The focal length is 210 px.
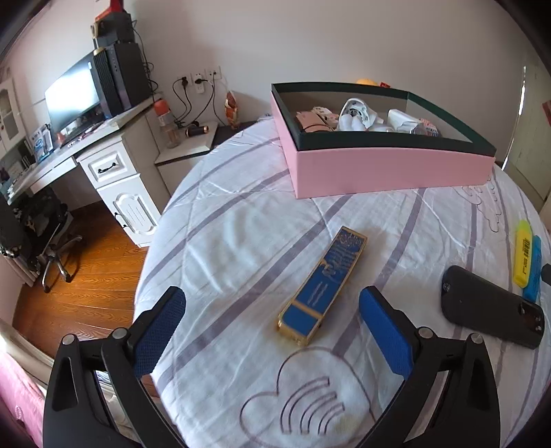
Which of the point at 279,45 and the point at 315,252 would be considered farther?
the point at 279,45

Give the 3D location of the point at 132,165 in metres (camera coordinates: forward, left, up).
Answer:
(0.732, 0.583, 0.257)

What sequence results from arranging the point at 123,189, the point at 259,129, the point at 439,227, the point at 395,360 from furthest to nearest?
the point at 123,189 > the point at 259,129 > the point at 439,227 > the point at 395,360

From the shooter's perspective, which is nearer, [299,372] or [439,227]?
[299,372]

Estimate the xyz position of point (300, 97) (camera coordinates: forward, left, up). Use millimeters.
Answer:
(313, -50, 223)

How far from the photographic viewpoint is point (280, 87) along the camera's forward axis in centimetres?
30.0

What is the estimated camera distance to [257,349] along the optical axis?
3.91 inches

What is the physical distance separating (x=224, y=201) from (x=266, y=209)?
3.9 centimetres

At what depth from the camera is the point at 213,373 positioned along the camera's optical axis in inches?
3.57

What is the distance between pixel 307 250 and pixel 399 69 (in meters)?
1.588

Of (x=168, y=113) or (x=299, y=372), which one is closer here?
(x=299, y=372)

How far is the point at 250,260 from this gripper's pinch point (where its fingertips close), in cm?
2.1

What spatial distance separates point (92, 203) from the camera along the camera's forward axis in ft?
4.776

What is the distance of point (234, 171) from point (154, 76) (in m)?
1.232

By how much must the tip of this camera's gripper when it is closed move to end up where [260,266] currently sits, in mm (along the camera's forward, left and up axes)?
(5, 7, 9)

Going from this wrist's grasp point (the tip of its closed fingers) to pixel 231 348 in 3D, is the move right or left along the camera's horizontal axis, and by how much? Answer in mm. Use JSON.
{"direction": "left", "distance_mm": 21}

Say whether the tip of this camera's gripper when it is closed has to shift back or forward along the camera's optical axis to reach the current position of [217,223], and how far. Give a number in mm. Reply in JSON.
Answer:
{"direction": "forward", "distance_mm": 34}

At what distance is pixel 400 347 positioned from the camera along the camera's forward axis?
6.1cm

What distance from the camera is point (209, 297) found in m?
0.123

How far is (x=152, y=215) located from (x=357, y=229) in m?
1.038

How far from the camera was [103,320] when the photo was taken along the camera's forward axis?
80.1 cm

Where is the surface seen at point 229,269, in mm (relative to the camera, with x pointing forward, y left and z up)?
(135, 27, -28)

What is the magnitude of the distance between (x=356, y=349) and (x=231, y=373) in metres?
0.067

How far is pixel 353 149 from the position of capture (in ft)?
0.489

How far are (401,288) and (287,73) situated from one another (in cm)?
127.5

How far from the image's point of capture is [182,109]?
3.457 feet

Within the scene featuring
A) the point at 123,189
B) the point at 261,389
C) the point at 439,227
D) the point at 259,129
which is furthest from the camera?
the point at 123,189
